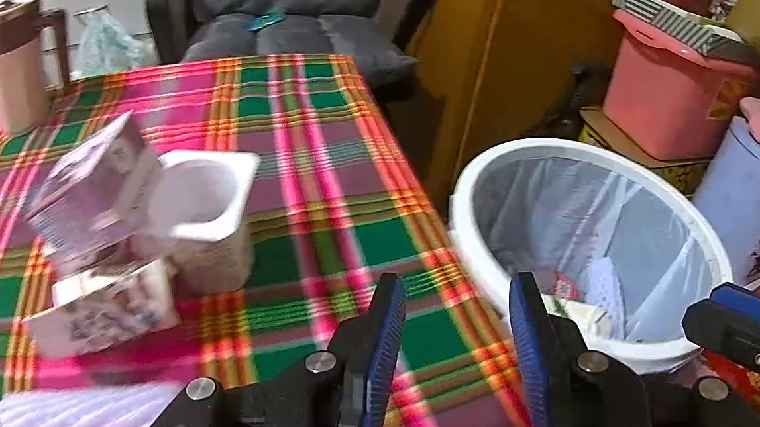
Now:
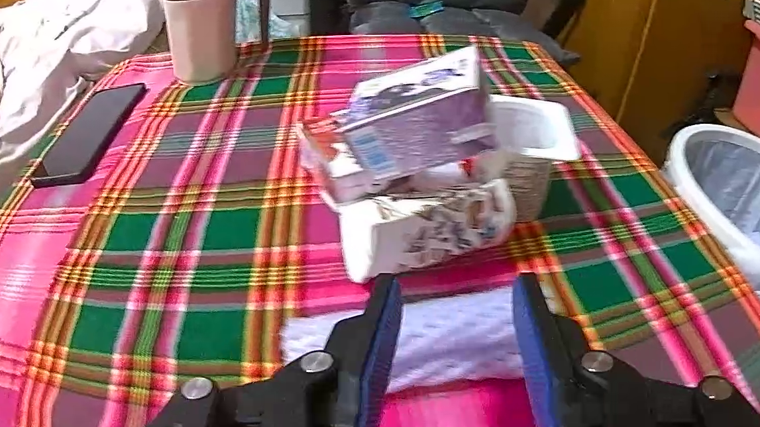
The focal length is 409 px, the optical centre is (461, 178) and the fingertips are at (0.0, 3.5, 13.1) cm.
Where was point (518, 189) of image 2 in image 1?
[198, 263]
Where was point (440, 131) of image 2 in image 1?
[86, 217]
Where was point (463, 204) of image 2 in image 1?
[107, 296]
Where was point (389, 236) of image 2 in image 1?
[51, 326]
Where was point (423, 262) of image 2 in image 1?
[99, 345]
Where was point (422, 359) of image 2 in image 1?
out of view
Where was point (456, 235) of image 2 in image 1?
[115, 322]
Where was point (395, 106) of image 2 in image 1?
[52, 193]
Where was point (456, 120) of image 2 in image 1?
[91, 207]
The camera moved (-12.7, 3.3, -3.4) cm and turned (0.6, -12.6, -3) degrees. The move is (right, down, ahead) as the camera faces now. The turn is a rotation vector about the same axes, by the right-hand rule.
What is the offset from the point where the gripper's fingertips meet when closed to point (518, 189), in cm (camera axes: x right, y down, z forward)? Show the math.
Same point in image 1: (198, 263)
Lens distortion: too large to triangulate
Depth by eye ≈ 23.2 cm
Right of the camera = (x − centre x) × depth / focal length = (518 − 461) × 23.2 / 409 = 3.2 cm
Down from the camera = (y − centre y) × depth / focal length = (189 − 178) × 23.2 / 409 = 0.6 cm
From the fingertips = (right, down, depth) − fingertips = (3.2, 0.6, 23.2) − (0.0, 3.5, 13.1) = (3.2, -2.9, 10.1) cm
Would closing now pinch that exact spot? no
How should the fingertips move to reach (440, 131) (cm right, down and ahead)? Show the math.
Same point in image 1: (86, 217)
Lens distortion: too large to triangulate
Depth by eye ≈ 18.8 cm
Right of the camera = (x − centre x) × depth / focal length = (440 − 461) × 18.8 / 409 = -1.0 cm
Down from the camera = (y − centre y) × depth / focal length = (131 − 178) × 18.8 / 409 = -2.2 cm
From the fingertips = (right, down, depth) − fingertips = (-1.0, -2.2, 18.8) − (0.0, 3.5, 13.1) = (-1.0, -5.7, 5.7) cm
Would closing now pinch that exact spot? no
